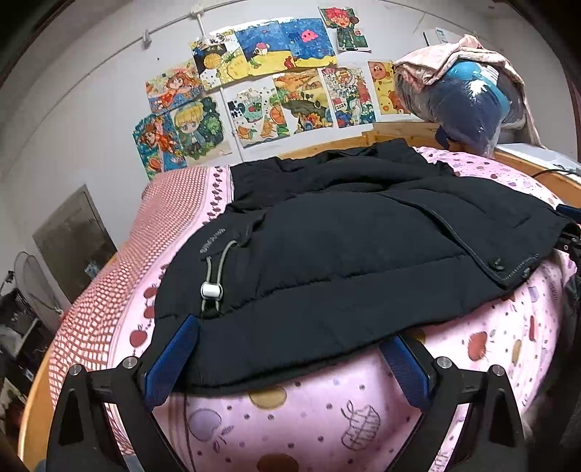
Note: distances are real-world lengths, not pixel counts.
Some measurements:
What's the length of the vector from point column 376, row 269 to point column 146, row 293? Round it.
Answer: roughly 8 inches
I'd like the distance from the camera to point column 344, row 144. Round it.
Answer: roughly 42 inches
Locate the black padded jacket and estimate the distance from the camera (inches). Don't guess: give "null" if it isn't shown.
Answer: column 327, row 254, 5 inches
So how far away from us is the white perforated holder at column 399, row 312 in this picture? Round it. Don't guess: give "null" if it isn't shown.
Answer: null
